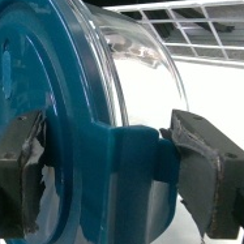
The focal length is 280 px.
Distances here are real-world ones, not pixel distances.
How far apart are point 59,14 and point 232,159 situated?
6.5 centimetres

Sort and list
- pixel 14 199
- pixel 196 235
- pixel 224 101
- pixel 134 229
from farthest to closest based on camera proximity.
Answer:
pixel 224 101 → pixel 196 235 → pixel 134 229 → pixel 14 199

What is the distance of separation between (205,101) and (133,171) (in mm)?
363

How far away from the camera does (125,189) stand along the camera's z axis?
8.2cm

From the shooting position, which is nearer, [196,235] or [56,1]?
[56,1]

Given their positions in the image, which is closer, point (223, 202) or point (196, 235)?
point (223, 202)

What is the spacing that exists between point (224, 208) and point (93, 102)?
4.4cm

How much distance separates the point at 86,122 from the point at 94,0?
142.2 centimetres

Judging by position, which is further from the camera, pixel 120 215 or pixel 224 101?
pixel 224 101

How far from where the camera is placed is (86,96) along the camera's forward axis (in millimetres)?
83

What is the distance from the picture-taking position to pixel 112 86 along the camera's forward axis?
0.290 feet

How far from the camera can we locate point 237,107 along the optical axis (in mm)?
395

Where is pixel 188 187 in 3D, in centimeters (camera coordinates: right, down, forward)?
(1.9, 1.9, 8.7)

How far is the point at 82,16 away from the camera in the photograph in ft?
0.306

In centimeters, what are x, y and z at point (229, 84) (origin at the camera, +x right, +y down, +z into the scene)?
(14.8, -5.4, 42.1)

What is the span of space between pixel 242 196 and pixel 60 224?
0.204 ft

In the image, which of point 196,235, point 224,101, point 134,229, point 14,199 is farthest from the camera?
point 224,101

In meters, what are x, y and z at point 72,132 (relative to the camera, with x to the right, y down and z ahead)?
(-0.016, 0.003, 0.089)

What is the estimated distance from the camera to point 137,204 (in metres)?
0.085

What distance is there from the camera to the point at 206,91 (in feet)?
1.419

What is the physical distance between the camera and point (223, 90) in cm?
41.9

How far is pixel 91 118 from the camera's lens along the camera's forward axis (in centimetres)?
8.1
